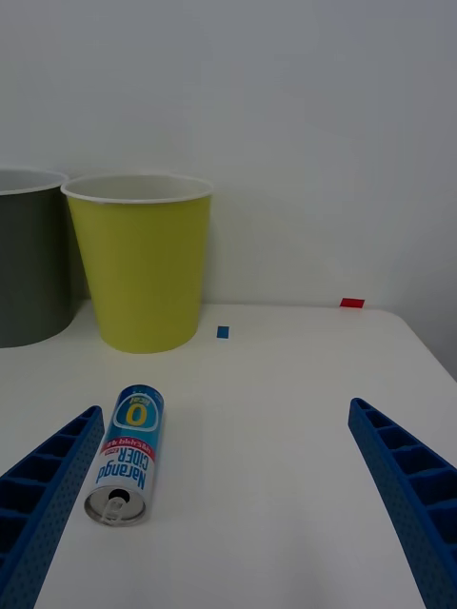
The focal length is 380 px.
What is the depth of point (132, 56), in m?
0.519
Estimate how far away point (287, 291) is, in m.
0.709
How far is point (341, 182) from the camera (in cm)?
61.2
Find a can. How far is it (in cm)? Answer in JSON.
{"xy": [124, 458], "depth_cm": 32.6}
